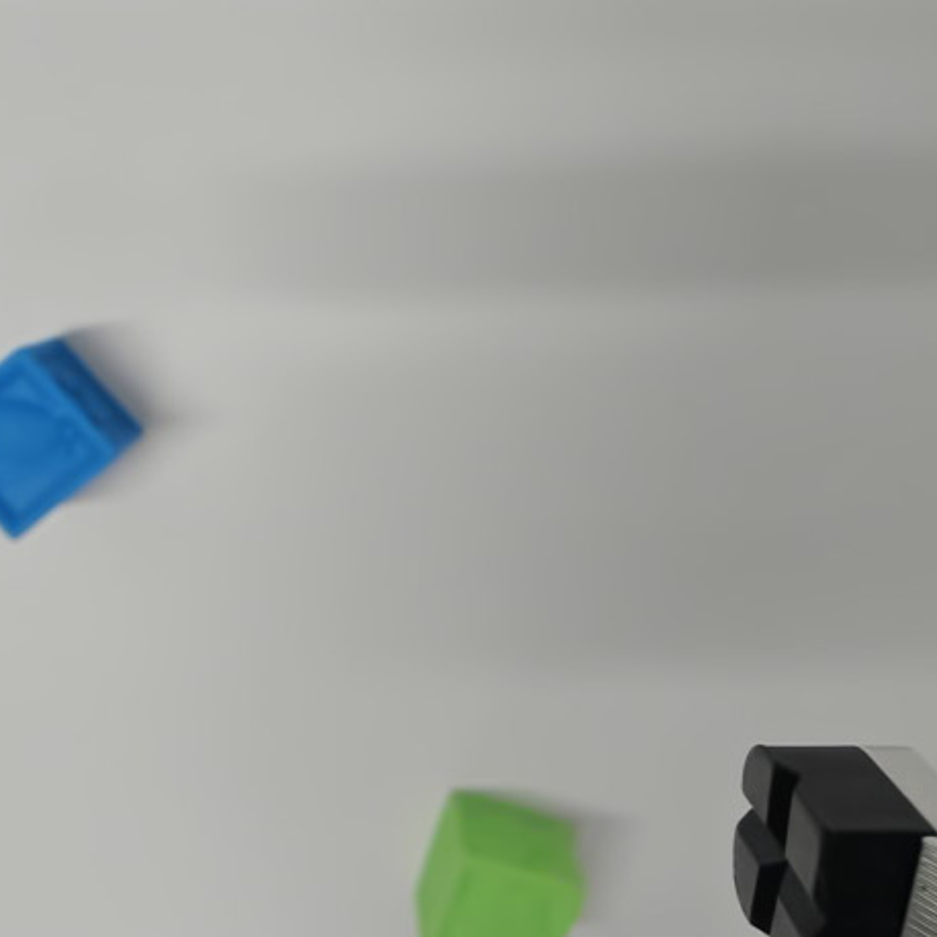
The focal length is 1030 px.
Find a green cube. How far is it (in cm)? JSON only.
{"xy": [502, 888], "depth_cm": 42.8}
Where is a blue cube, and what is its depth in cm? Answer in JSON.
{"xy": [37, 428], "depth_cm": 39.7}
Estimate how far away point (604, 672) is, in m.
0.466
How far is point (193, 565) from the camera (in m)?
0.458
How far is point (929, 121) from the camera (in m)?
0.415
